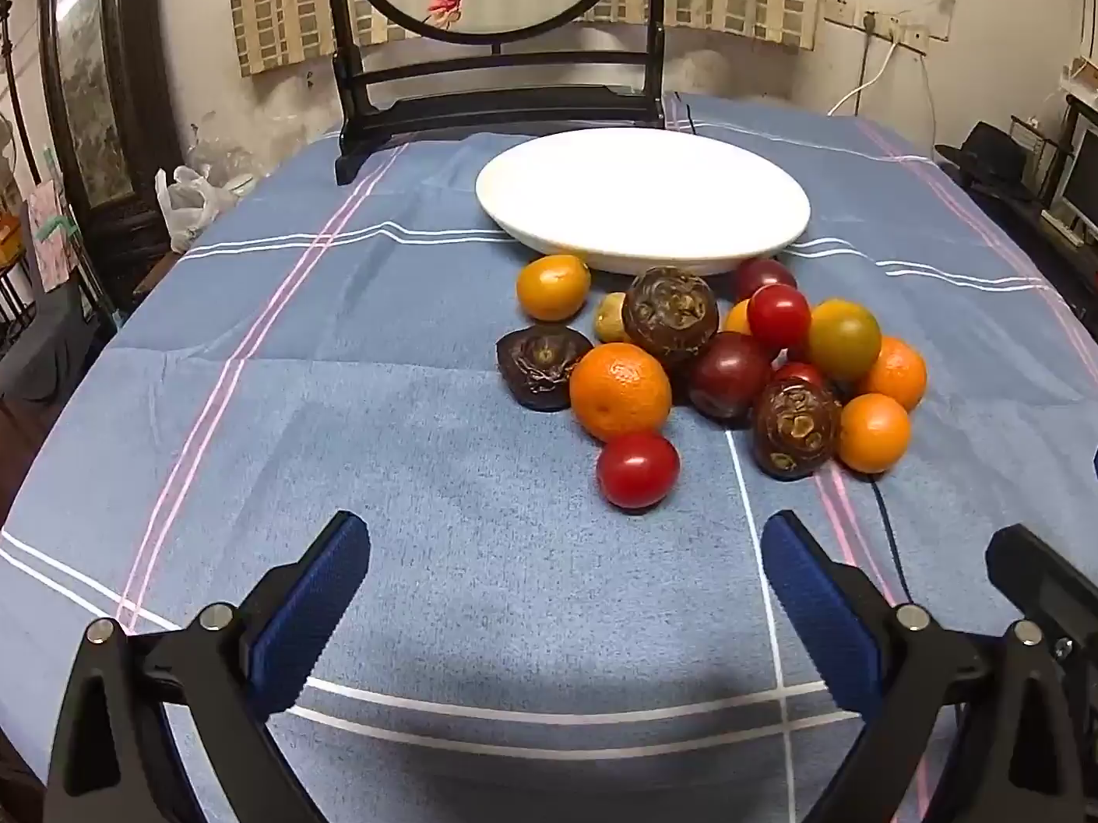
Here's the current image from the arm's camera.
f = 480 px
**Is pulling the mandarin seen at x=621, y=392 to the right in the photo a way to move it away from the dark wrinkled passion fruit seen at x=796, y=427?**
No.

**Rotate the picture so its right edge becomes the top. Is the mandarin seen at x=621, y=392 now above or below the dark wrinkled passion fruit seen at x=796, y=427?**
Below.

